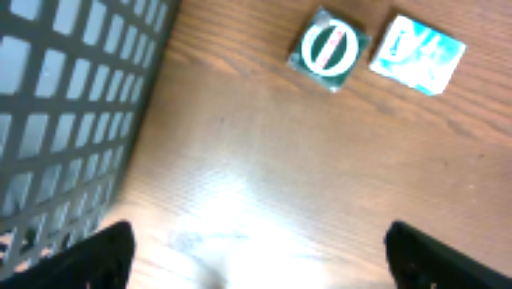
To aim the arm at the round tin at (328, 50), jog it 7.2 centimeters right and 4.3 centimeters up.
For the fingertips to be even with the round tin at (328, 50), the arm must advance 20.9 centimeters.
